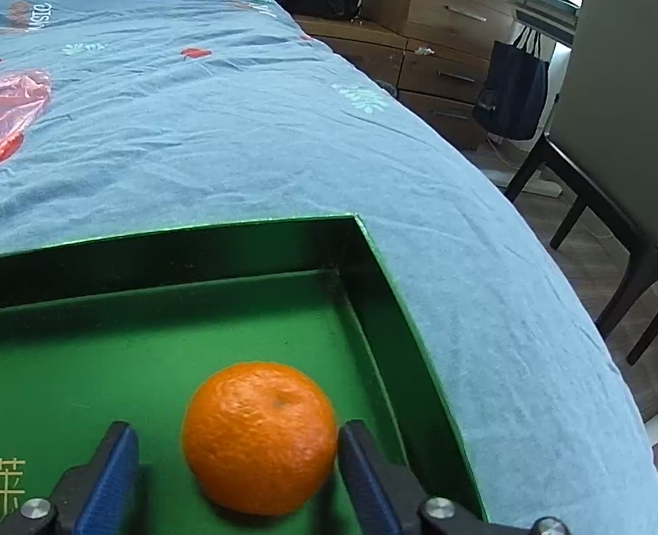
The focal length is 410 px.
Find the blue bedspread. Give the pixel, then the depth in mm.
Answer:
(183, 129), 279 mm

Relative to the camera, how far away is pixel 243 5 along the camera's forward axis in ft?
2.81

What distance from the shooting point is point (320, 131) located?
12.20 inches

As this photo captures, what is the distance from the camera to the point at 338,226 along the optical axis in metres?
0.17

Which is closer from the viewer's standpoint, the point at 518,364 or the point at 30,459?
the point at 30,459

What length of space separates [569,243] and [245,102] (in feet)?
4.55

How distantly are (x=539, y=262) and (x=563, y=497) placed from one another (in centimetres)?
16.1

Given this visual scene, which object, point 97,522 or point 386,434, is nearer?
point 97,522

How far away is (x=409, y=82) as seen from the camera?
1397 millimetres

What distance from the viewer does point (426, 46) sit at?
1311mm

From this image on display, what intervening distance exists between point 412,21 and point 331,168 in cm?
130.2

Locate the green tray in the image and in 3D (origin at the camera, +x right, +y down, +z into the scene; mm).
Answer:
[90, 255], at (-94, -7, 143)

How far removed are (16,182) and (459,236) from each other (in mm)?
280

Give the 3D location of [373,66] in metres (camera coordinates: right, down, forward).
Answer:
(0.192, -0.715, 1.329)

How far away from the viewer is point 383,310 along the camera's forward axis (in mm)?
152

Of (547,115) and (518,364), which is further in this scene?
(547,115)

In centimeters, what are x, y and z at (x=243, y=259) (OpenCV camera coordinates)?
(-3.6, -0.4, 17.1)

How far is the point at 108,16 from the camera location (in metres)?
0.67

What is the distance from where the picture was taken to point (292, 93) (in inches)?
14.89
